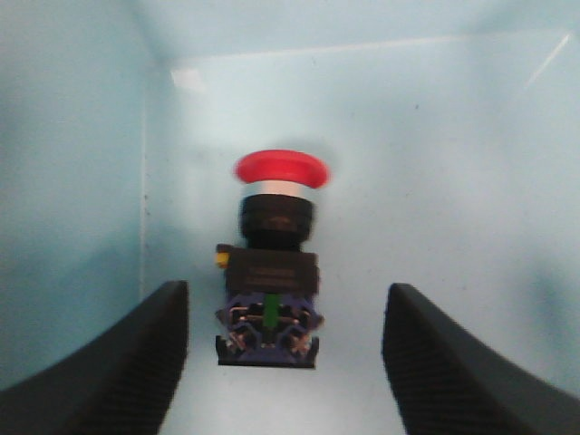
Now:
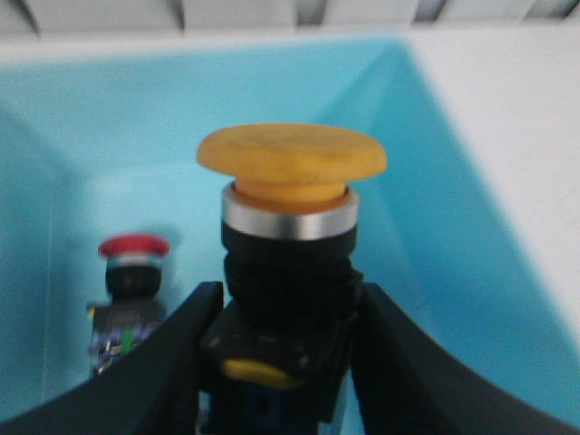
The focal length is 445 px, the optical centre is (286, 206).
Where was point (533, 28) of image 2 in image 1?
out of view
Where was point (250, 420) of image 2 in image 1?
moved
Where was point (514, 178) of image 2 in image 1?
out of view
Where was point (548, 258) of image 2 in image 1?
out of view
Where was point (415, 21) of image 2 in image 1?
out of view
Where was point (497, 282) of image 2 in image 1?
out of view
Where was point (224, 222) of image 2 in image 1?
moved
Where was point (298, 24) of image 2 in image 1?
out of view
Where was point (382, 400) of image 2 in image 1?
on the gripper
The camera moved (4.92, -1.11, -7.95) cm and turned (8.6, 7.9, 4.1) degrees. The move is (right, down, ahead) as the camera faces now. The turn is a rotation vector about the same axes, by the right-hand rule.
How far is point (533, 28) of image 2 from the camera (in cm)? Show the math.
Match in image 1: out of view, so can't triangulate
Depth: about 44.2 cm
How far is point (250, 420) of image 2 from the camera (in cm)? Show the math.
Match in image 1: it moved, so can't triangulate
Depth: about 9.0 cm
